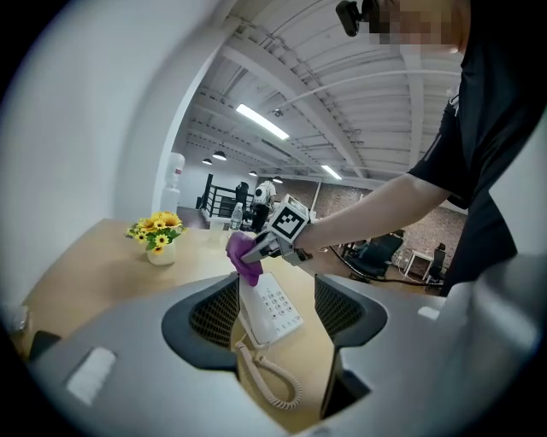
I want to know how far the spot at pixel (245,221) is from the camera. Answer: 328.5 cm
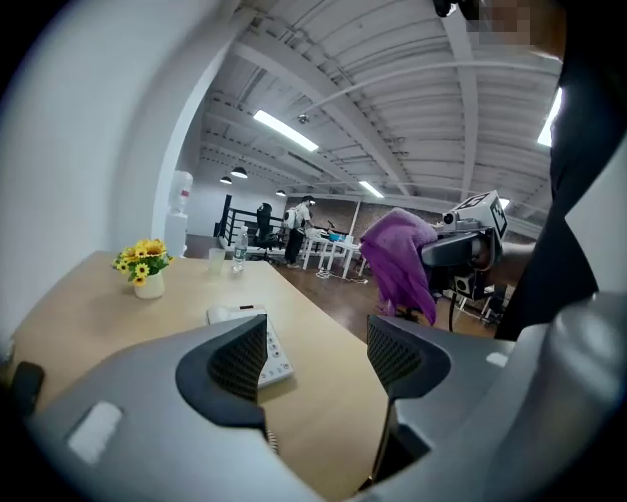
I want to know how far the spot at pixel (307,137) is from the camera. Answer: 209.8 cm
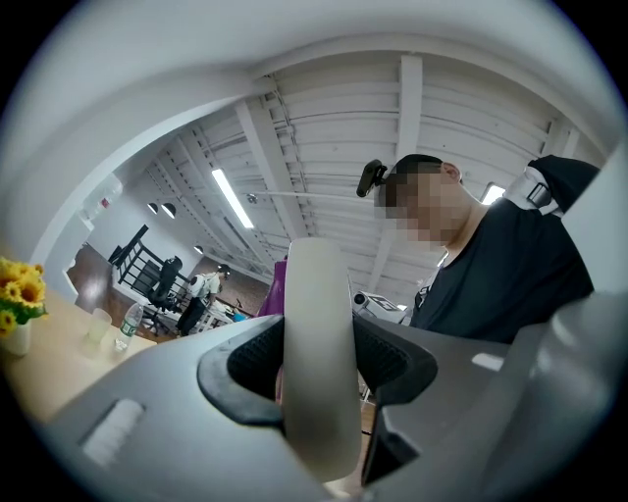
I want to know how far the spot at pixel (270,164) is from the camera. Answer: 166.2 cm
